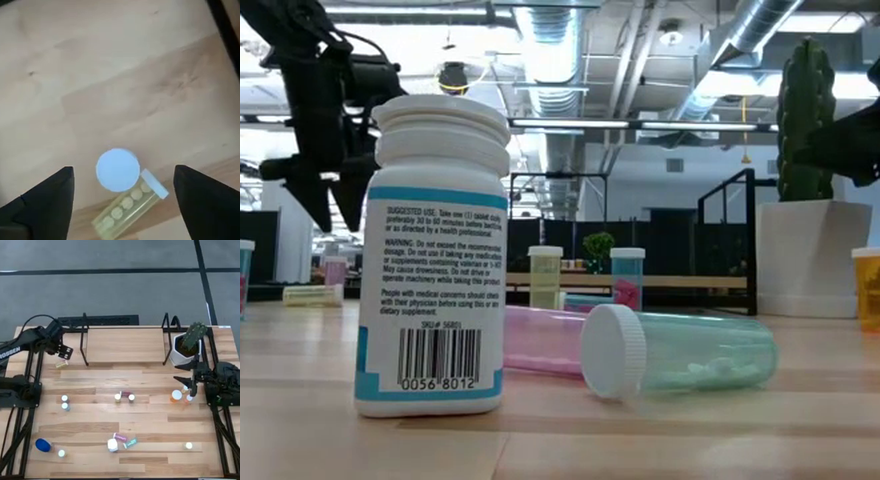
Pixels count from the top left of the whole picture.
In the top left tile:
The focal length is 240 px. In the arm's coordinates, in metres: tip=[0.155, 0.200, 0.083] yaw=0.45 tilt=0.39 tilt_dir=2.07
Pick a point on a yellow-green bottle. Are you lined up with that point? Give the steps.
Yellow-green bottle: at (123, 209)
Spot straight below the gripper: (120, 170)
Offset right in the image ≈ 0.005 m
Offset up in the image ≈ -0.037 m
Image right, in the arm's axes = (cos(yaw), sin(yaw)) = (cos(0.45), sin(0.45)) = (0.900, 0.435)
Image up, in the arm's axes = (-sin(yaw), cos(yaw)) = (-0.435, 0.900)
Move = offset right × image right + offset up × image up = 0.005 × (0.900, 0.435) + (-0.037) × (-0.435, 0.900) = (0.021, -0.031) m
Goal = tip + move = (0.155, 0.200) + (0.021, -0.031) = (0.176, 0.169) m
Length of the move = √(0.021² + (-0.031)²) = 0.037 m
Lined up (within 0.02 m)? 0.037 ≥ 0.02, so no
